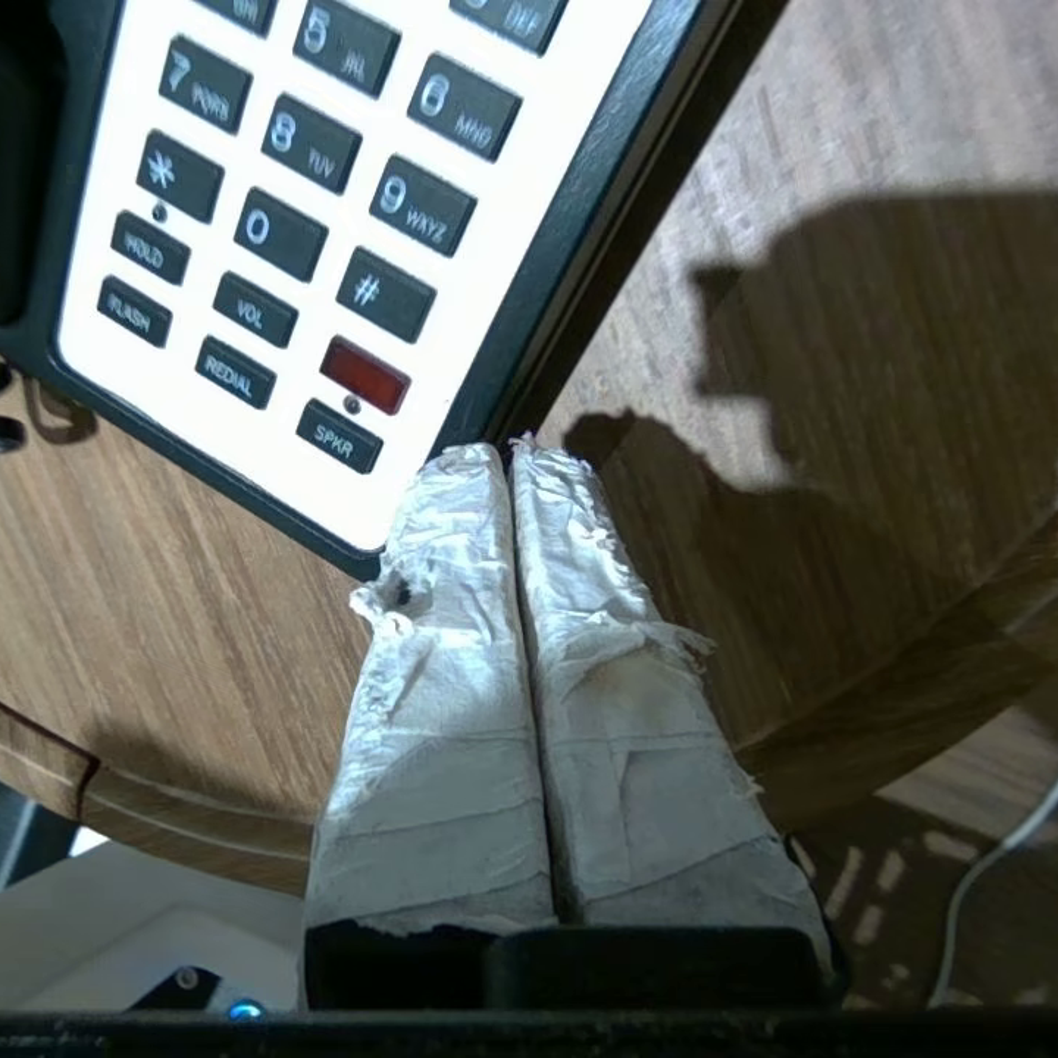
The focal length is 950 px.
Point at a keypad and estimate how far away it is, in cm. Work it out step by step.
Position in the image: (460, 105)
Edge pixels: (418, 83), (508, 131)
Size in pixels = sqrt((508 - 418)^2 + (131 - 83)^2) = 102 px
Physical size: about 1.4 cm
Depth = focal length * physical size / size in pixels = 950 * 1.4 / 102 = 13.0 cm
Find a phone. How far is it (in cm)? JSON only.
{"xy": [278, 215], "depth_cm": 14.8}
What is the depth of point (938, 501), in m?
0.17
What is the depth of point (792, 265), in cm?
16.2
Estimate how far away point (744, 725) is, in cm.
18.7
